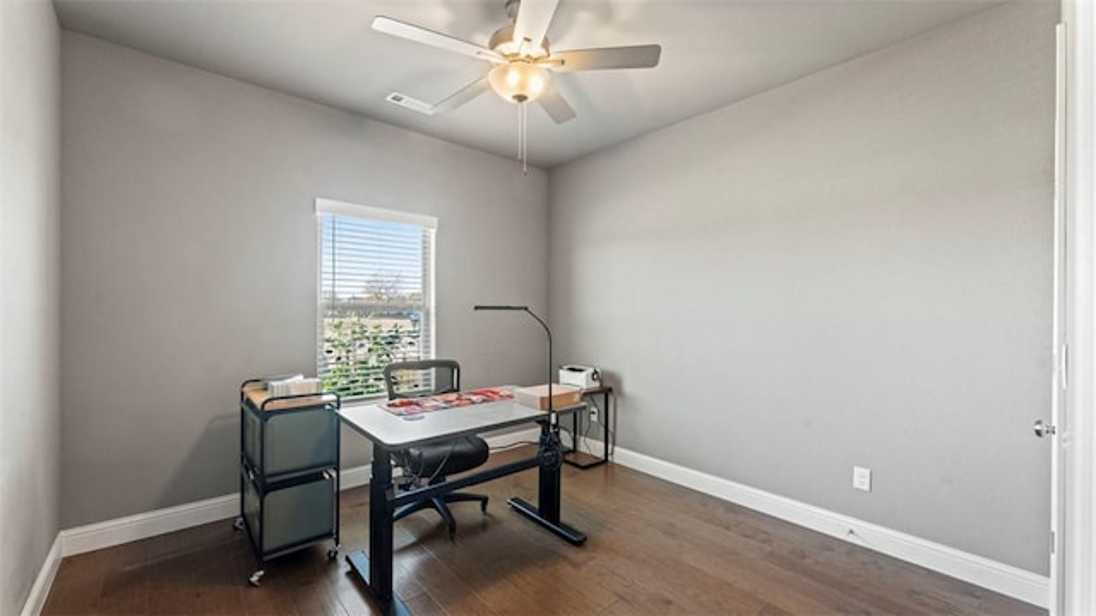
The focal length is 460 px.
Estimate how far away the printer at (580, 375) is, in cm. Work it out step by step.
Endpoints: (558, 374), (602, 379)
True size ≈ 37.9 cm
Apparent size = √((602 - 558)² + (379 - 374)²) = 44 px
Distance from the camera = focal length · true size / apparent size = 460 · 37.9 / 44 = 396.2 cm
